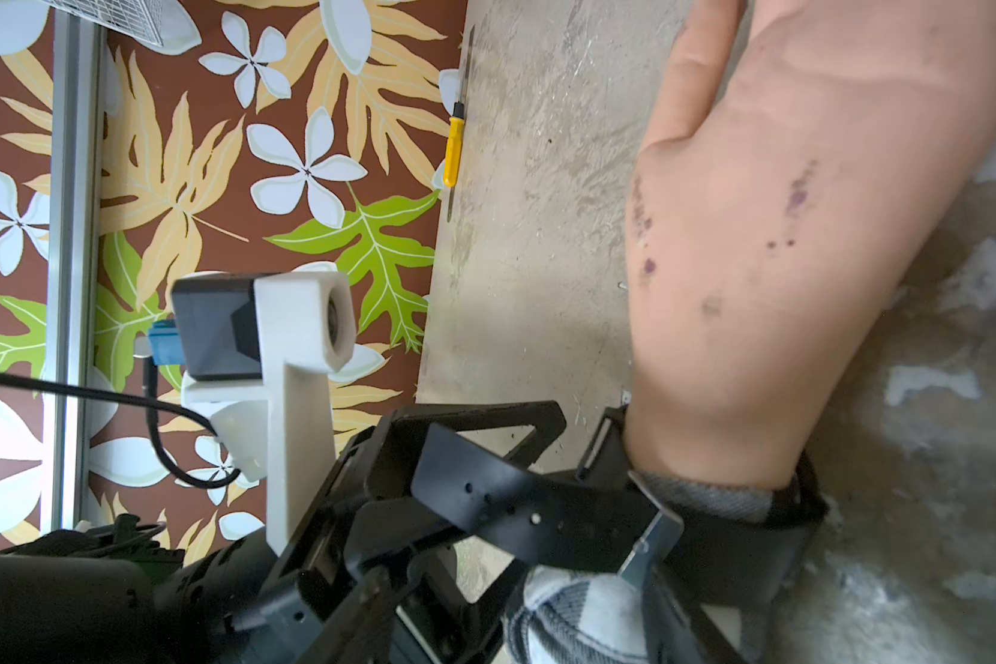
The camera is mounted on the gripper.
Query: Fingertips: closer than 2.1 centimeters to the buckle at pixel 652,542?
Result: no
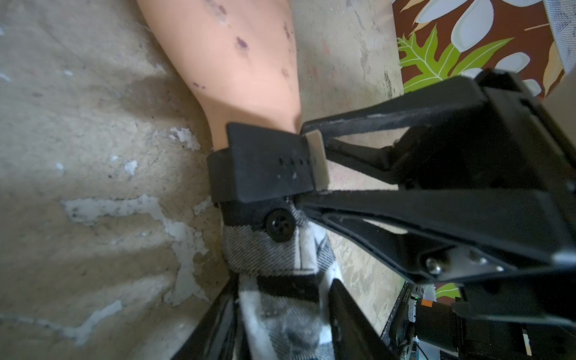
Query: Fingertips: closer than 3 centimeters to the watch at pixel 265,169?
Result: no
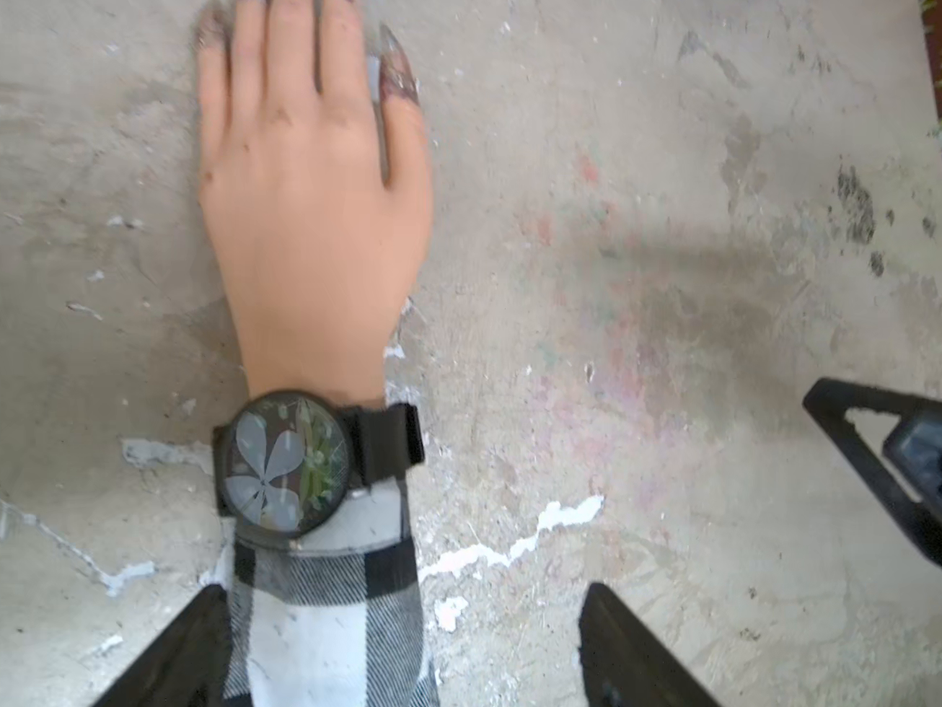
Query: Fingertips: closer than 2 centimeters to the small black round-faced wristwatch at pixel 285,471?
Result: no
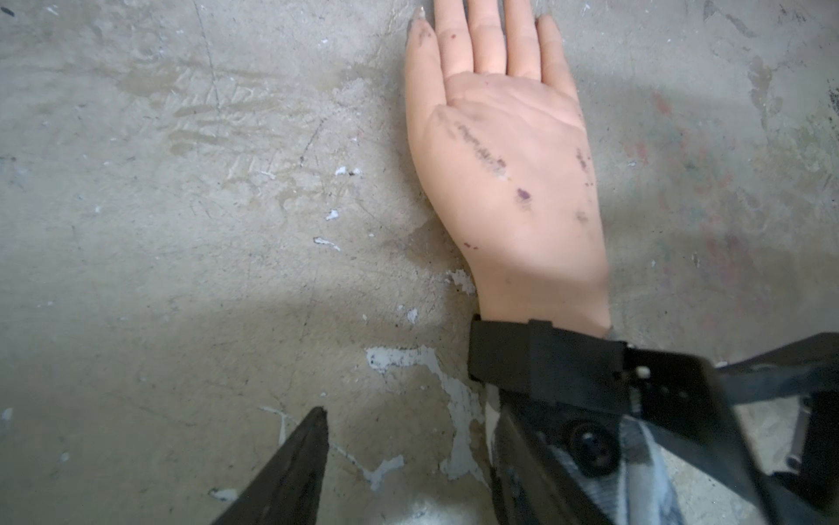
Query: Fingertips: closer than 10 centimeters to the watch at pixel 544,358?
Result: yes
